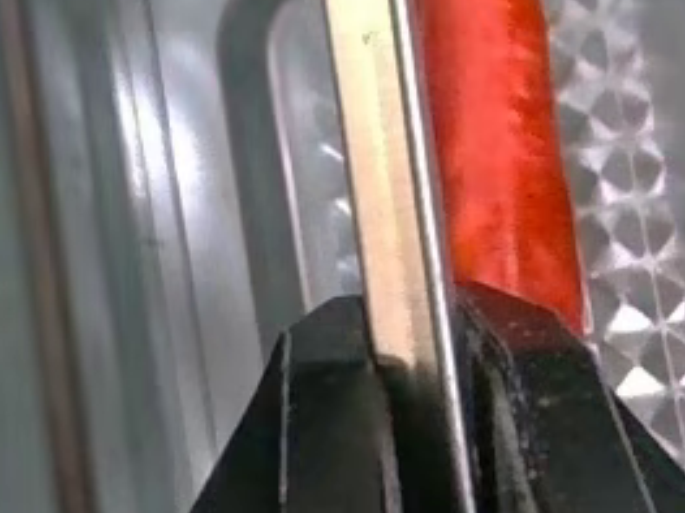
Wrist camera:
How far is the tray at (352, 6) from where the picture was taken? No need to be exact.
roughly 8 cm

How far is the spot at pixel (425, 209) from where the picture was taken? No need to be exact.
roughly 8 cm

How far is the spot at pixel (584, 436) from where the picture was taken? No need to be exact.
roughly 7 cm

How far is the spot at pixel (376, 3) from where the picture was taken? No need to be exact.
roughly 8 cm

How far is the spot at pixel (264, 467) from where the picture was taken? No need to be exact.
roughly 7 cm

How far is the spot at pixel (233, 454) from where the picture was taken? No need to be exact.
roughly 7 cm

